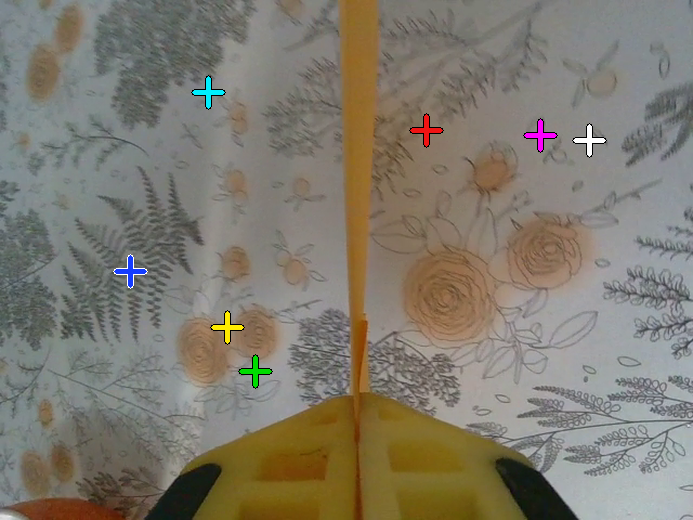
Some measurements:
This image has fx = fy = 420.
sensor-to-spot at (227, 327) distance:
23 centimetres
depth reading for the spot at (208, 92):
23 centimetres
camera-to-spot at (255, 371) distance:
23 centimetres
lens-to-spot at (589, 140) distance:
15 centimetres
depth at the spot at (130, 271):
27 centimetres
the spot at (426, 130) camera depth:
18 centimetres
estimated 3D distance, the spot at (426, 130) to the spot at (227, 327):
15 centimetres
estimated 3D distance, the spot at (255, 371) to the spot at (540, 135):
18 centimetres
